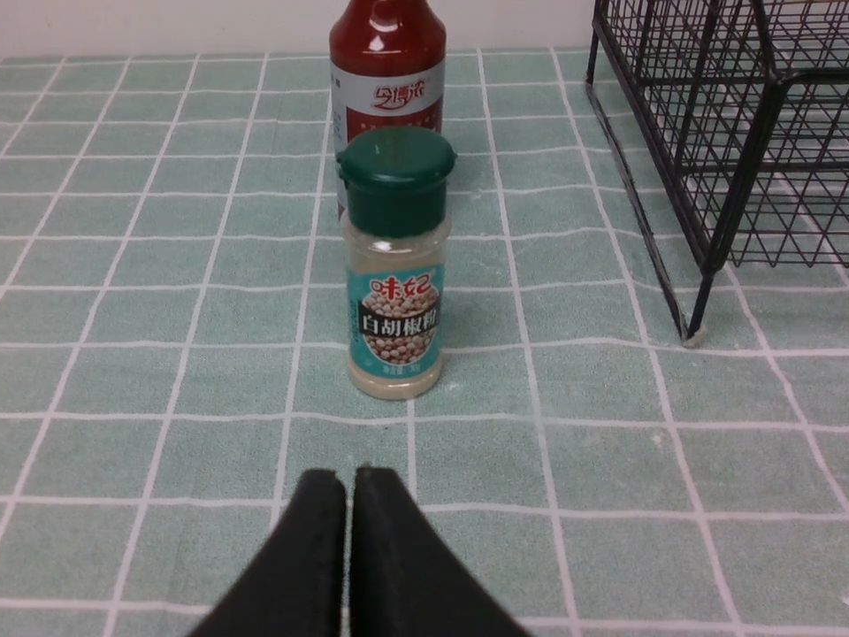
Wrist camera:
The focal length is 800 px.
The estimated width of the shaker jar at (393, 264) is 33 millimetres.
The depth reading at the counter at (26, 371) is 339 millimetres.
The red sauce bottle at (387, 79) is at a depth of 333 millimetres.
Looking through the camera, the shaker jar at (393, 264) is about 270 millimetres away.
